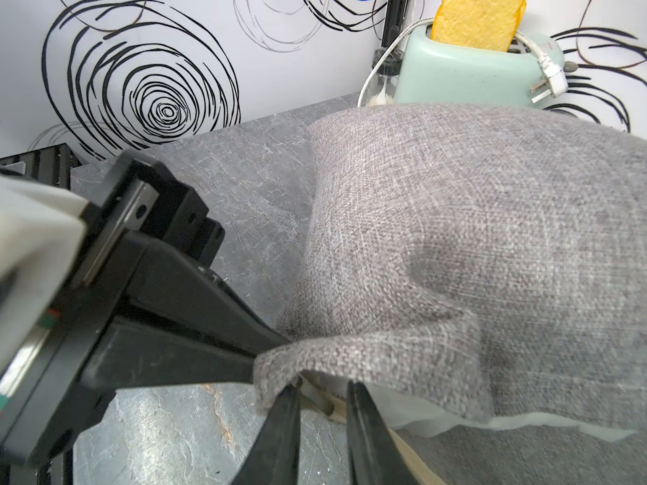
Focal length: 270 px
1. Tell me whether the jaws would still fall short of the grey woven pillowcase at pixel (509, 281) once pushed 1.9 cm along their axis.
yep
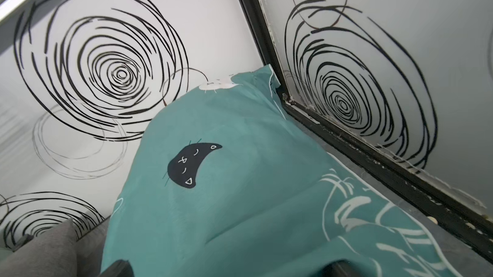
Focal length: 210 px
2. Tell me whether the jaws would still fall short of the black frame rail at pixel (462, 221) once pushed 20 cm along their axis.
nope
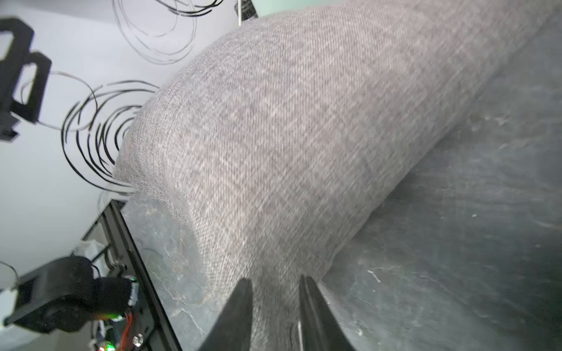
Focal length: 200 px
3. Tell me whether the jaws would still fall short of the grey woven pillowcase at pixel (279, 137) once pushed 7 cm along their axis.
nope
